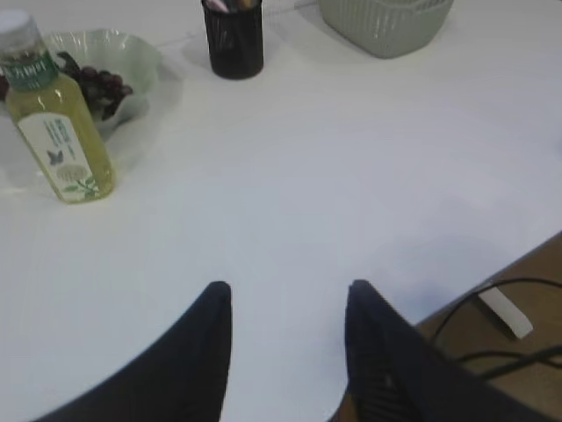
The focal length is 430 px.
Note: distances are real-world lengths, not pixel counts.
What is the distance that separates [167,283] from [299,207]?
0.529ft

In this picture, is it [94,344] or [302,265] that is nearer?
[94,344]

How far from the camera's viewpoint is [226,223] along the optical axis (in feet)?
1.528

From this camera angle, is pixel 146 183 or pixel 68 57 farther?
pixel 68 57

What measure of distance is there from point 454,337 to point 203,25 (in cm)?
102.0

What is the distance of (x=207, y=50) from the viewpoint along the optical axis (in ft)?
2.265

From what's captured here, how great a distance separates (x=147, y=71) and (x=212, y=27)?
0.107 m

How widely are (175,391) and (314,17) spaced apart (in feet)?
2.543

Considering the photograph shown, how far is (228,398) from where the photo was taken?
35.3 centimetres

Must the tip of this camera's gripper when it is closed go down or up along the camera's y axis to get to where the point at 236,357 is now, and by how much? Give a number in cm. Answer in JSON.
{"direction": "down", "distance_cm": 10.7}

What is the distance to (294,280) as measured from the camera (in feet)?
1.384

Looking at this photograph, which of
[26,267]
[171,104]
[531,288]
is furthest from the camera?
[531,288]

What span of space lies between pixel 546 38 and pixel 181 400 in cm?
84.1

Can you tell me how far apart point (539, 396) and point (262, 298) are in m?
1.057

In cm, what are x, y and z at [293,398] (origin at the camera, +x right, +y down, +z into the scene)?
(1.0, 16.4, 35.3)

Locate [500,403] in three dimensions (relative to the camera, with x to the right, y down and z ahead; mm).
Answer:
(33, 31, 65)

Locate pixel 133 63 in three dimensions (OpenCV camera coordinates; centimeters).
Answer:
(-21.1, -19.0, 62.1)

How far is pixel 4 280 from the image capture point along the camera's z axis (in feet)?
1.378

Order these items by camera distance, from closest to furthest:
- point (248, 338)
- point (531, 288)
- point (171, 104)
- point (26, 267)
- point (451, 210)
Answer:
point (248, 338) → point (26, 267) → point (451, 210) → point (171, 104) → point (531, 288)

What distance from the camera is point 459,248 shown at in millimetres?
448

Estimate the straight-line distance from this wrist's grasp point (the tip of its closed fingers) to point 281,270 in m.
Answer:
0.311

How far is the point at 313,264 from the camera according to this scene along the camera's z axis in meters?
0.434

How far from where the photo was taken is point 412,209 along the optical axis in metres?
0.479

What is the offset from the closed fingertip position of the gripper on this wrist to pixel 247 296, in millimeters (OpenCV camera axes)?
(-35, 63, 290)

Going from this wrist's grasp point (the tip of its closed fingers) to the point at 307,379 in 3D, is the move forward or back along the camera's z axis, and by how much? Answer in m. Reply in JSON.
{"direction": "forward", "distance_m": 0.243}

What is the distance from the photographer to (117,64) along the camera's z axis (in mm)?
632

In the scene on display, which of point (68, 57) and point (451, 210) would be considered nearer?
point (451, 210)
